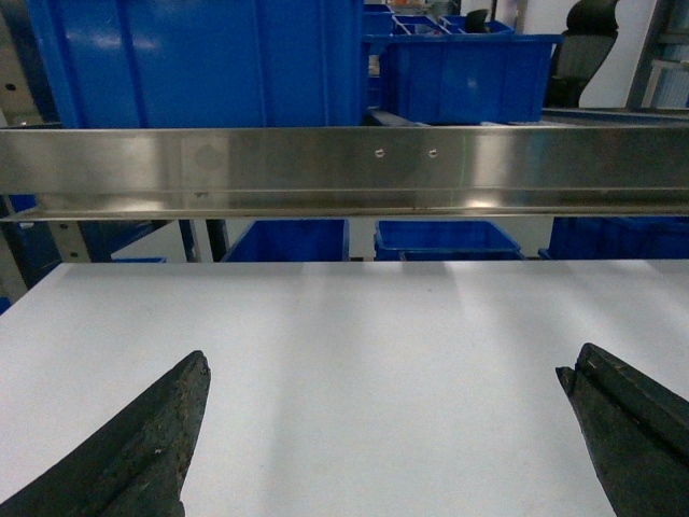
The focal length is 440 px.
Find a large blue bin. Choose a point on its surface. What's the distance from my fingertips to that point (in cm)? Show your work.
Where the fingertips would meet: at (392, 369), depth ≈ 10.0 cm
Large blue bin: at (450, 78), depth ≈ 89.7 cm
Forward = object depth - fingertip depth = 89.7 - 10.0 = 79.7 cm
Right of the fingertips ≈ 18.9 cm
Down from the fingertips ≈ -42.1 cm
Straight-line distance = sqrt(forward^2 + right^2 + down^2) = sqrt(79.7^2 + 18.9^2 + (-42.1)^2) = 92.1 cm
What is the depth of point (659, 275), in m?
0.546
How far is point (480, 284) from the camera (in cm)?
52.7
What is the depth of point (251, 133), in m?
0.446
